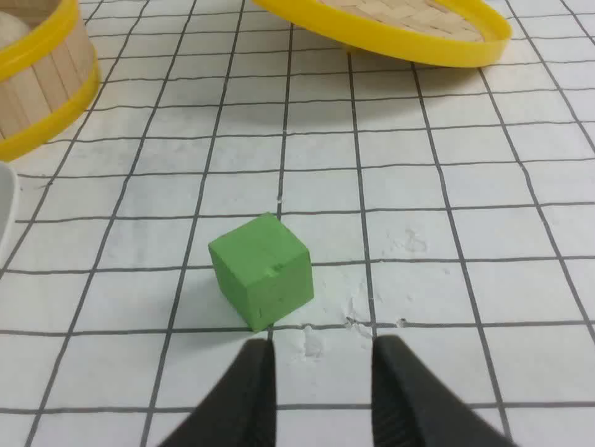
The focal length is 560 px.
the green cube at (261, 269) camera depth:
9.7in
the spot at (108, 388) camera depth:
9.8in
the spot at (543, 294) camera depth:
10.7in
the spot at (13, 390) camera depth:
9.9in
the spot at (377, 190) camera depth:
13.3in
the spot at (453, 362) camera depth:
9.7in
